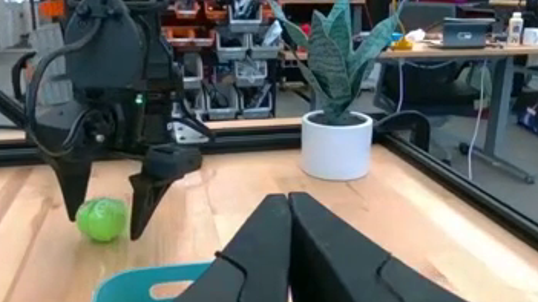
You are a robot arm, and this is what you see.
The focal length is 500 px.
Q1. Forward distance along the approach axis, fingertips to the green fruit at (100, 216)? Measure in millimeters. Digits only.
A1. 335

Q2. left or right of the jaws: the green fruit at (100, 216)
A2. left

